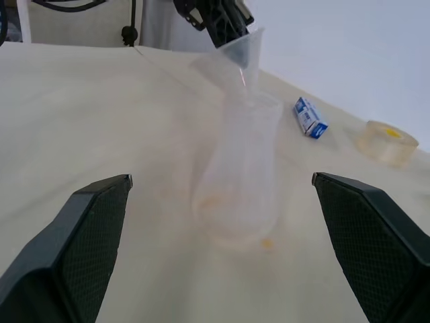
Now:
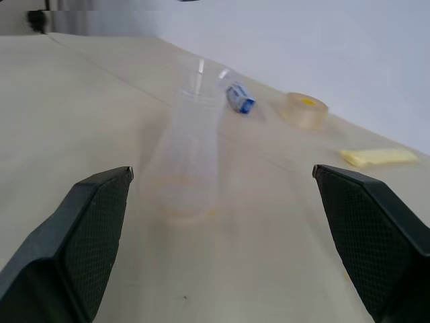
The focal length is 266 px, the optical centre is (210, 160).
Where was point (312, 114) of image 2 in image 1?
[396, 147]
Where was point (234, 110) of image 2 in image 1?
[303, 133]
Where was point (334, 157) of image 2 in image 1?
[421, 201]
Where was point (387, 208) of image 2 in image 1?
on the gripper
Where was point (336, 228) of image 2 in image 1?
on the gripper
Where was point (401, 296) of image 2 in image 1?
on the gripper
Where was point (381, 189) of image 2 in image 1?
on the gripper
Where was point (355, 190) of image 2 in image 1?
on the gripper
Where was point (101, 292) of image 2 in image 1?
on the gripper
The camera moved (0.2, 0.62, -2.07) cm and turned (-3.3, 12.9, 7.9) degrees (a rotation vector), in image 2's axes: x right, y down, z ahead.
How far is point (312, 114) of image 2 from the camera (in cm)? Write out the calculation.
In image 1: (396, 147)
Lens distortion: small
Corrected for the turn = (396, 147) rotated by (3.3, -12.9, -7.9) degrees = (315, 115)
Parallax in x = 315 - 312 = 3 px, too small to triangulate
Depth by eye: about 58.8 cm
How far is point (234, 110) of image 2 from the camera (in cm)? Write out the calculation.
In image 1: (303, 133)
Lens distortion: small
Corrected for the turn = (303, 133) rotated by (3.3, -12.9, -7.9) degrees = (235, 111)
Parallax in x = 235 - 234 = 1 px, too small to triangulate
Depth by eye: about 58.6 cm
